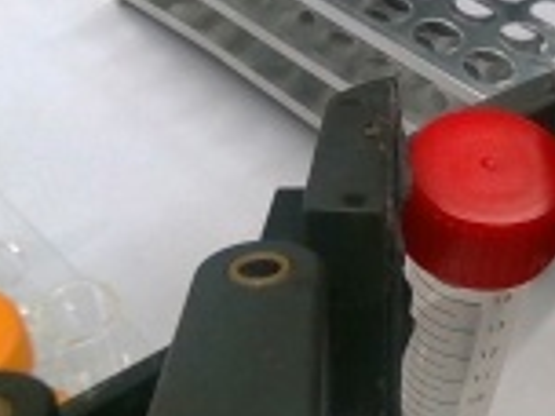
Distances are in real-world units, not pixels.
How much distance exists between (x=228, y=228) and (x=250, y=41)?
90 millimetres

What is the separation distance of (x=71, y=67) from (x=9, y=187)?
0.075m

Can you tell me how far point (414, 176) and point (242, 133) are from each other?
0.249 meters

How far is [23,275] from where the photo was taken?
0.697 ft

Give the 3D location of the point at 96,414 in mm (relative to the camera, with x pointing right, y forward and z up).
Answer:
(-15, 74, -18)

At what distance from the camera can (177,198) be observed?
1.057 feet

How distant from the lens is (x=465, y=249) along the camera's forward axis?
0.315 feet

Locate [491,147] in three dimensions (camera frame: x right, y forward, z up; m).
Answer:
(0.029, 0.105, 0.008)

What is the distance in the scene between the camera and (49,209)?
1.040 ft

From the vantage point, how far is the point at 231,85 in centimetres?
36.7

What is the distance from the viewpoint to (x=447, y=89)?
26.6 centimetres

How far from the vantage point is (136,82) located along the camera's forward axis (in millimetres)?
368

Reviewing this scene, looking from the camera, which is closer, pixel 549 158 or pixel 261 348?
pixel 261 348

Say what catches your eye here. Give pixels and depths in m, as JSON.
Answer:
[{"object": "held tube", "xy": [465, 301], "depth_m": 0.102}]

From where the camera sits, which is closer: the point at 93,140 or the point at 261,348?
the point at 261,348

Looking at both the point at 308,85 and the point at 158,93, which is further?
the point at 158,93

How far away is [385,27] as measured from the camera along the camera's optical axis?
0.280 metres

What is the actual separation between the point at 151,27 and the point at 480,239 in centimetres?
32.4
